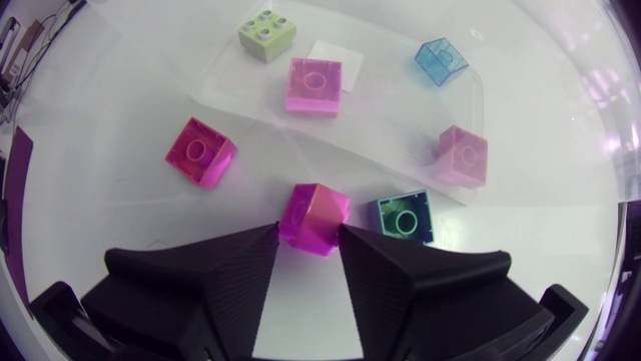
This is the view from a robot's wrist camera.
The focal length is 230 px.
Question: Seen from in front of a backlit sign showing this photo, does the dark green brick @ (407, 218) appear to the left or right of the pale green brick @ (266, 37)?
Answer: Right.

Question: Imagine showing someone this image flipped left-to-right; which object would they see farther left, the white label @ (336, 52) or the translucent blue brick @ (440, 60)?
Answer: The translucent blue brick.

Question: To slide the translucent blue brick @ (440, 60) to the horizontal centre of the photo, which way should it move, left or right?
Answer: Left.

Question: Sorting the pale green brick @ (266, 37) and the dark green brick @ (407, 218) by pixel row counted from the top, smallest first, which ends up first in the list: the dark green brick @ (407, 218) or the pale green brick @ (266, 37)?
Answer: The pale green brick.

